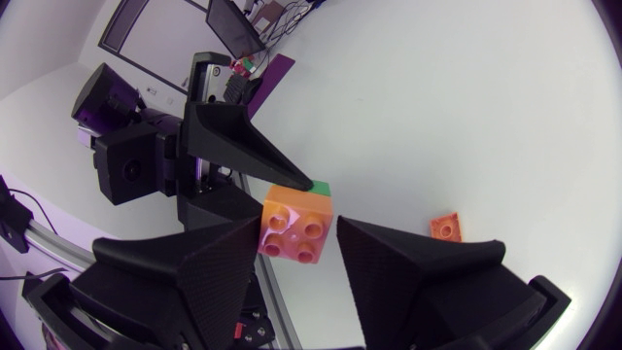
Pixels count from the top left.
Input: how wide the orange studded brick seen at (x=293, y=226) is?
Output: 3.1 cm
